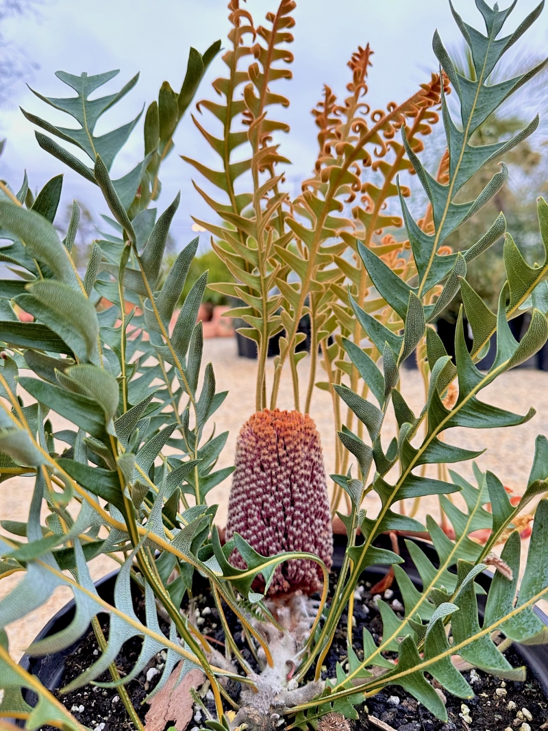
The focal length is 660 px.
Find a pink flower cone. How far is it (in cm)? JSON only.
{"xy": [282, 497], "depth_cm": 39.0}
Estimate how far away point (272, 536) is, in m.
0.386
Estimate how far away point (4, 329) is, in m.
0.261
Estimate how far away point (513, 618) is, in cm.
30.2
